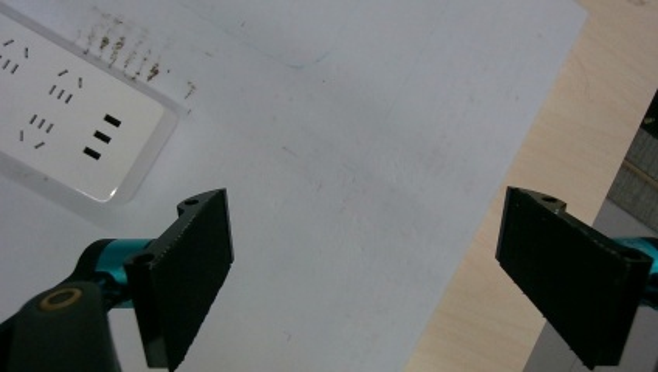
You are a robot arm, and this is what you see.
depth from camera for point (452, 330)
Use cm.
Approximately 30.3 cm.
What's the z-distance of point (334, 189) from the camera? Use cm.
Approximately 28.9 cm.
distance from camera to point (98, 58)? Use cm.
Approximately 27.3 cm.
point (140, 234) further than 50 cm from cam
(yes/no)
No.
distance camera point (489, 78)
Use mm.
Approximately 306 mm.
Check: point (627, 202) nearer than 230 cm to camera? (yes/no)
Yes.
